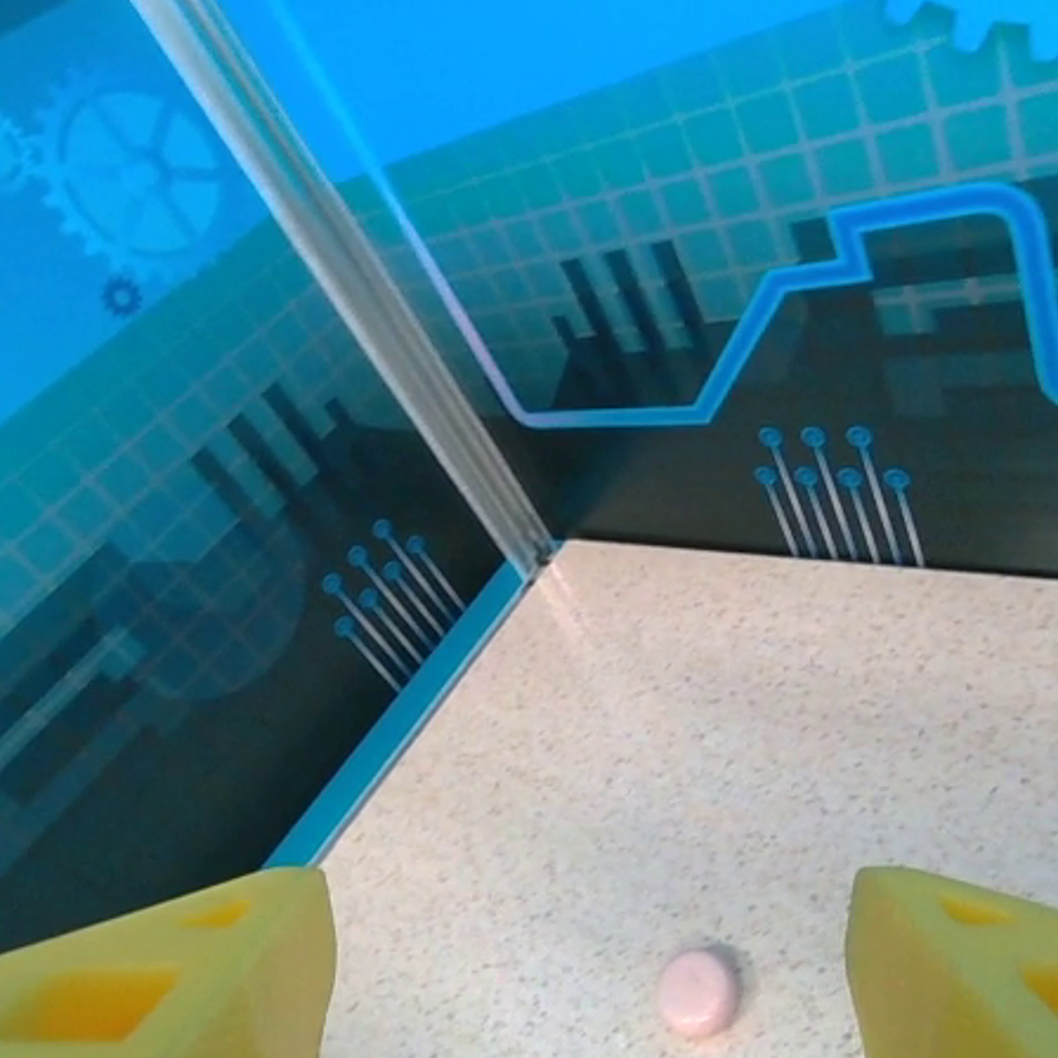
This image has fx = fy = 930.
Estimate the small pale pink round case at (695, 993)'s real width, not how big it looks in the image. Report lengths in millimeters. Just the number.

49

When you look at this photo, can you tell me which of the two, the speckled table at (879, 749) or the small pale pink round case at (695, 993), is positioned farther away from the camera that took it?

speckled table

how far between the aluminium post at (369, 324) and the speckled table at (879, 749)
Report lengths in millimeters. Just the number.

570

